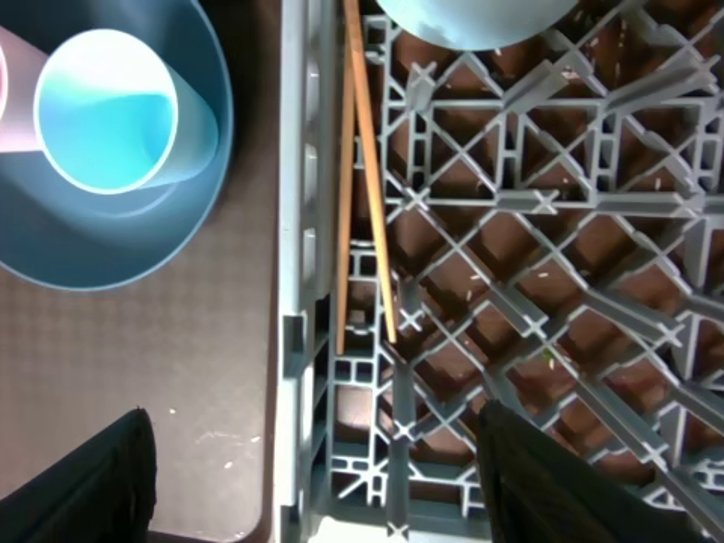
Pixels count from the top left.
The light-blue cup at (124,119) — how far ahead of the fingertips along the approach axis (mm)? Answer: 233mm.
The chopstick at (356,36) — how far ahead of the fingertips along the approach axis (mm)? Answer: 222mm.
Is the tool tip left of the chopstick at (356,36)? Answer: Yes.
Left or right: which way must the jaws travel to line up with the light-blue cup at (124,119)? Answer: Left.
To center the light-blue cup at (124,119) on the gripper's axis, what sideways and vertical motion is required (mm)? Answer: 112mm left, 31mm up.
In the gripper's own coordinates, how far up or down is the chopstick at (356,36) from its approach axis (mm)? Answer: 76mm up.
